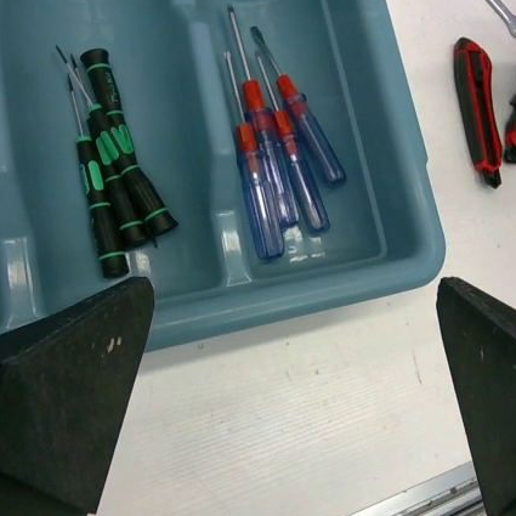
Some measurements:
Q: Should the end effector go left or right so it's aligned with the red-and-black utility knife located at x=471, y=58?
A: From what I can see, right.
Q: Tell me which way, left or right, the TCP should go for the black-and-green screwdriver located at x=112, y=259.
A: Left, that's it.
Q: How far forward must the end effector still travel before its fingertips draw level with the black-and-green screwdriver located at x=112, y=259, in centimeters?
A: 9.8 centimeters along the approach axis.
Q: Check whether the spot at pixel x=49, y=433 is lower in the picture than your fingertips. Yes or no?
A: Yes.
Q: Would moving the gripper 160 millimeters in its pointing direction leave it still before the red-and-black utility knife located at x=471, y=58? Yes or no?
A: yes
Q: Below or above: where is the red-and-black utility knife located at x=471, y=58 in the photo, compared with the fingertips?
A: The red-and-black utility knife located at x=471, y=58 appears above the fingertips in the photo.
